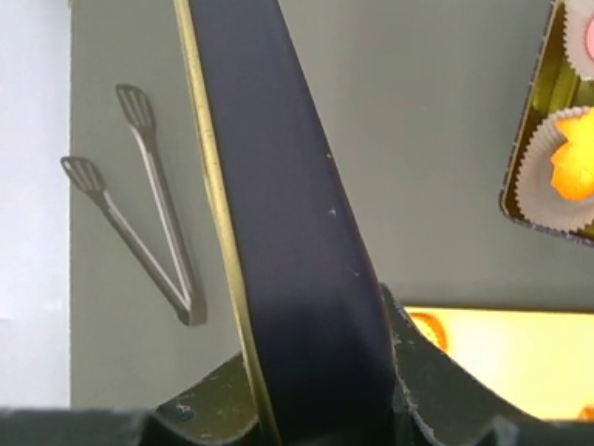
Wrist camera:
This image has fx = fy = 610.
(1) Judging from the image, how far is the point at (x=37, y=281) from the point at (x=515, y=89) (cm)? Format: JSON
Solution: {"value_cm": 67.4}
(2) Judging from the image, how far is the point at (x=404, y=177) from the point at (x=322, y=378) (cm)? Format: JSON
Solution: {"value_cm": 43.3}
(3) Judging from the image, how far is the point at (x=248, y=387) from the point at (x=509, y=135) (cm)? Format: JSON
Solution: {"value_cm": 39.9}
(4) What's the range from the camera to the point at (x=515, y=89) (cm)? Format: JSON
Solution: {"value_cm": 43.3}
